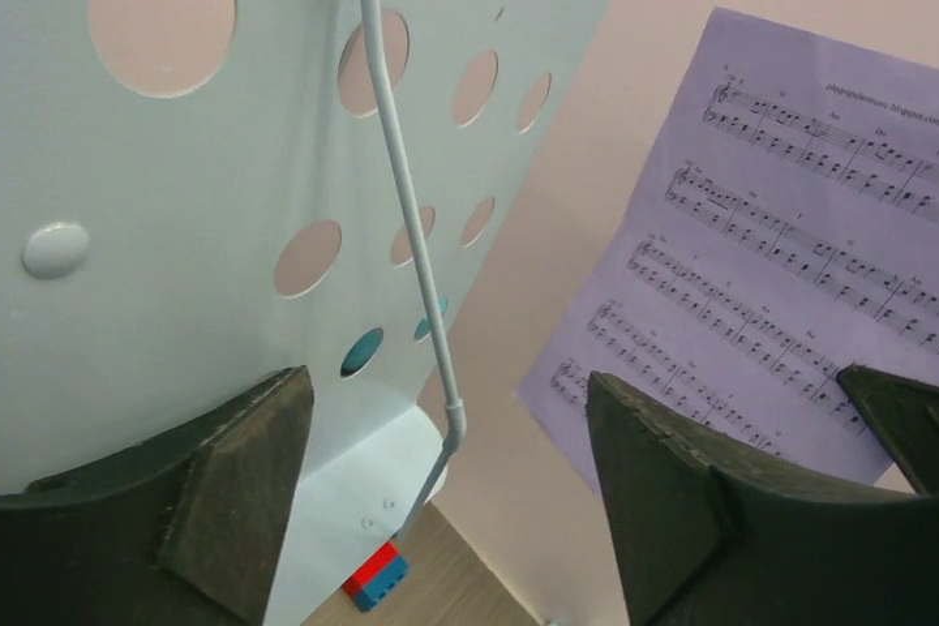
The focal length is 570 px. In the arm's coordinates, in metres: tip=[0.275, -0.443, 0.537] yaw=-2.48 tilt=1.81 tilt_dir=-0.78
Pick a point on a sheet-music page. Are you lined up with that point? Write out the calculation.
Sheet-music page: pixel (807, 257)
Spot straight below the gripper: (330, 548)
Offset right in the picture ≈ 0.190 m
Offset up in the picture ≈ 0.149 m
Picture right, in the arm's axes = (cos(yaw), sin(yaw)) = (cos(-2.48), sin(-2.48)) = (-0.789, -0.614)
Picture up, in the arm's axes = (-sin(yaw), cos(yaw)) = (0.614, -0.789)
Move = offset right · picture right + offset up · picture up = 0.190 · (-0.789, -0.614) + 0.149 · (0.614, -0.789) = (-0.058, -0.234) m
New position = tip + move = (0.275, -0.443) + (-0.058, -0.234) = (0.217, -0.677) m
Length of the move = √((-0.058)² + (-0.234)²) = 0.241 m
Lined up (within 0.02 m)? 0.241 ≥ 0.02, so no
